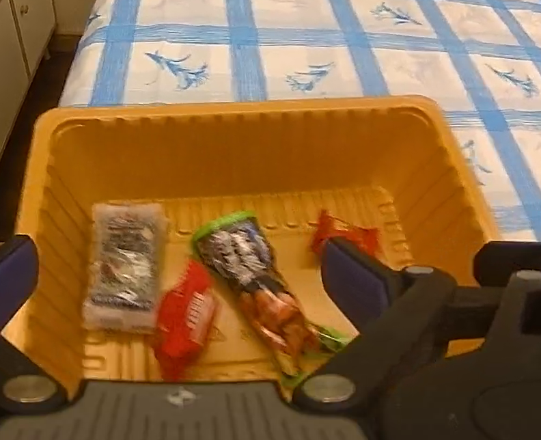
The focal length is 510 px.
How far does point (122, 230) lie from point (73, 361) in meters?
0.09

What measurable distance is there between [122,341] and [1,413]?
23.7 cm

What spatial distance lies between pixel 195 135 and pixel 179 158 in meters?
0.02

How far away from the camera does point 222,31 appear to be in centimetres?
47.0

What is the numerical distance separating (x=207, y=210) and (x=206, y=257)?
4.4 centimetres

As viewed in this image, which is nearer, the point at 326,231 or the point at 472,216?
the point at 472,216

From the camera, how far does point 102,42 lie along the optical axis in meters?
0.44

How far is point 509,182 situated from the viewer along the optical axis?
400 millimetres

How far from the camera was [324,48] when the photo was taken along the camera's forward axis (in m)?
0.47

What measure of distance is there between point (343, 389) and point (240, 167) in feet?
0.92

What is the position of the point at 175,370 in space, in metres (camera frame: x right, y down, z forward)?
(-0.049, 0.085, 0.272)

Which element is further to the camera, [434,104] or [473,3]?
[473,3]

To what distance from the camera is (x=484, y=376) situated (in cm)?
6.7

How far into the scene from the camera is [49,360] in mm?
232

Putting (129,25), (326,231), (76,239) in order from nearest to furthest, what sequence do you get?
1. (76,239)
2. (326,231)
3. (129,25)

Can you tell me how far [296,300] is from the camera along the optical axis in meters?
0.29

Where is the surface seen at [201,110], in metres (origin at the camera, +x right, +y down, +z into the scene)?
(-0.043, -0.068, 0.311)

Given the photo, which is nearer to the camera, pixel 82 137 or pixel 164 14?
pixel 82 137

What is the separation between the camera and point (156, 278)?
0.29 m

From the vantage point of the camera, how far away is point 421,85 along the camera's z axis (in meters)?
0.46

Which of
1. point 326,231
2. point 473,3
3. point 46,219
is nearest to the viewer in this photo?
point 46,219

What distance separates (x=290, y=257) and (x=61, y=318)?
0.15 m

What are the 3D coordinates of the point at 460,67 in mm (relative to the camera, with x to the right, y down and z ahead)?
(202, -147, 486)
